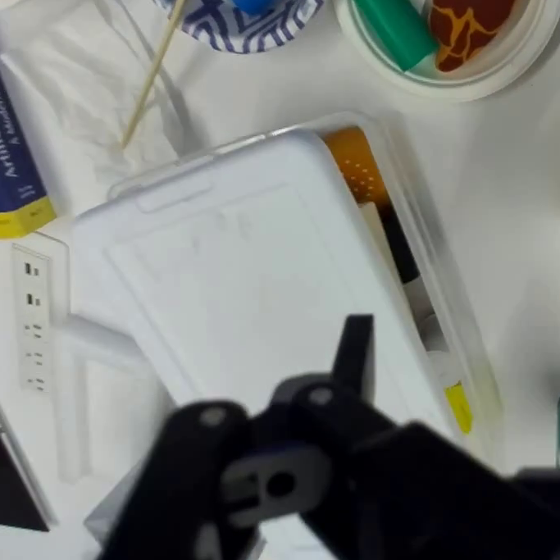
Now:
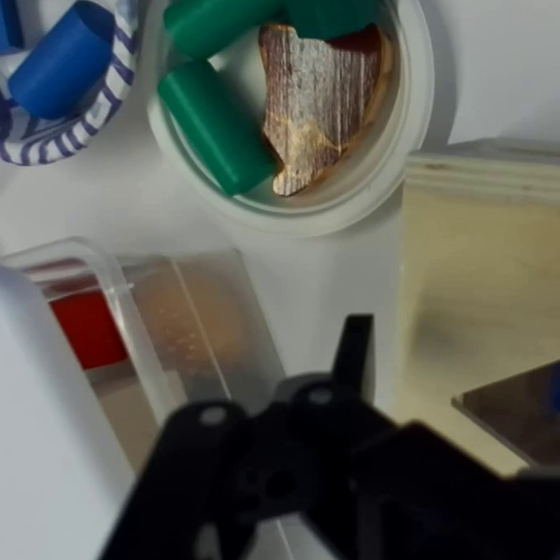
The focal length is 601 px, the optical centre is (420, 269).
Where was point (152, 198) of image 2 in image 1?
[330, 76]
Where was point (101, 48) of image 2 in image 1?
out of view
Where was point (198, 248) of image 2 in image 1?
[368, 114]
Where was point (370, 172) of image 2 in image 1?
[513, 51]
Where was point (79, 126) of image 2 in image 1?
[291, 22]
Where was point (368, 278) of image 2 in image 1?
[503, 132]
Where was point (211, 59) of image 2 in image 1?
out of view
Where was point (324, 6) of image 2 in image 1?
out of view
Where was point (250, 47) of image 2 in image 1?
out of view
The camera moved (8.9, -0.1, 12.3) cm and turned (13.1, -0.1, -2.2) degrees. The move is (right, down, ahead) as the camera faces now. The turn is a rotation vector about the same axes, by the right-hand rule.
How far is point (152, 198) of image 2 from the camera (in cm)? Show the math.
In image 1: (330, 76)
Lens distortion: small
Without the rotation = (330, 76) rotated by (-13.1, 0.1, 2.2) degrees = (340, 216)
Shift in x = 340 - 152 = 188 px
Pixels from centre = 340 - 420 = -80 px
Depth = (focal length * move right - pixels from centre * move ahead) / shift = (601 * 8.9 - (-80) * 12.3) / 188 = (5348.9 - (-984)) / 188 = 6332.9 / 188 = 33.7 cm
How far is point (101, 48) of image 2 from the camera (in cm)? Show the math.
In image 1: out of view, so can't triangulate
Depth by eye ≈ 29.6 cm
